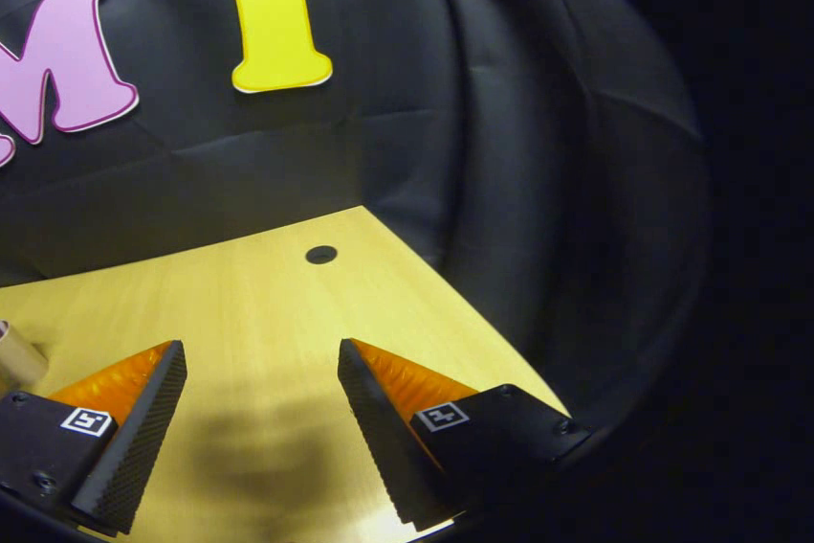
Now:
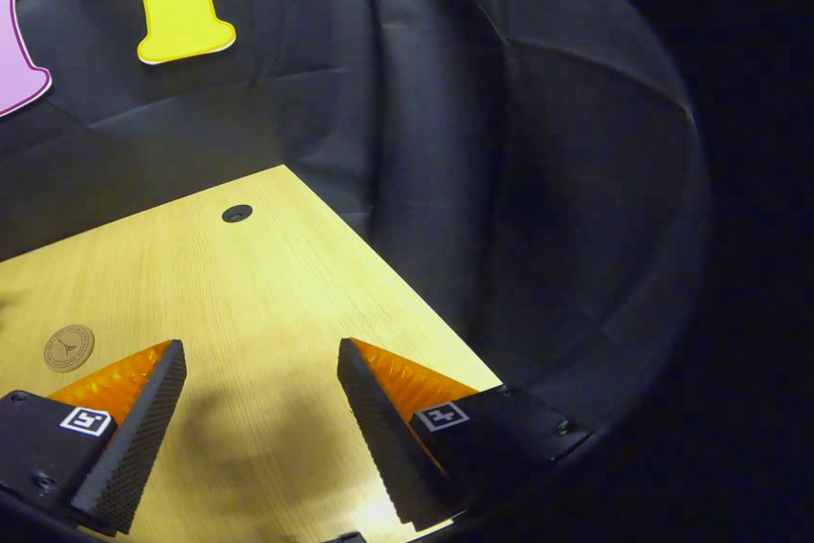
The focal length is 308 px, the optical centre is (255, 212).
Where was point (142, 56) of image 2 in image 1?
[236, 84]
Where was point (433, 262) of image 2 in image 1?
[497, 307]
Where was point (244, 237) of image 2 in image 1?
[330, 280]
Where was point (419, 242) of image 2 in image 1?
[486, 287]
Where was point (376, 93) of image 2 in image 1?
[459, 137]
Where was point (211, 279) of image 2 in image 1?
[302, 321]
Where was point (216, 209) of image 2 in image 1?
[299, 248]
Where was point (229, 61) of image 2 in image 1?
[321, 96]
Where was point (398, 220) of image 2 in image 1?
[470, 264]
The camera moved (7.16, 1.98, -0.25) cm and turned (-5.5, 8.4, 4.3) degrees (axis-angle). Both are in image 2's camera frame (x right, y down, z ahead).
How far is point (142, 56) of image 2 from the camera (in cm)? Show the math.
In image 1: (236, 84)
Lens distortion: too large to triangulate
Depth by eye ≈ 42.2 cm
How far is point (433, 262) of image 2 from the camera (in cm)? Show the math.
In image 1: (497, 307)
Lens distortion: too large to triangulate
Depth by eye ≈ 55.6 cm
